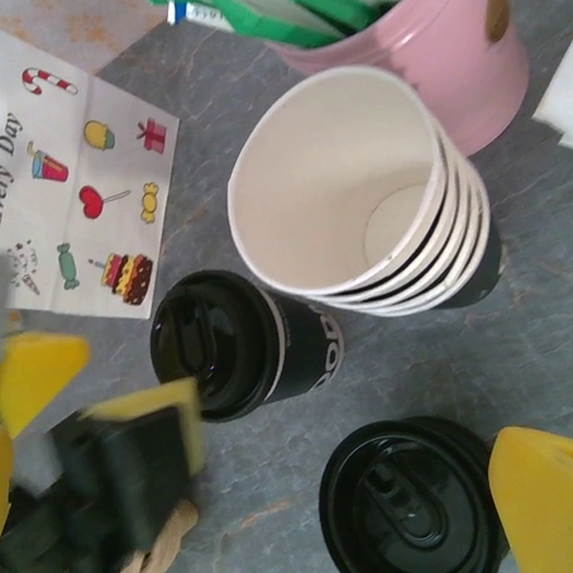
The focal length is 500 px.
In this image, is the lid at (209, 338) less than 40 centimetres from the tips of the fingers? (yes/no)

yes

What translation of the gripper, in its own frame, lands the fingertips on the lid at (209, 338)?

2.4 centimetres left, 8.5 centimetres down, 16.2 centimetres forward

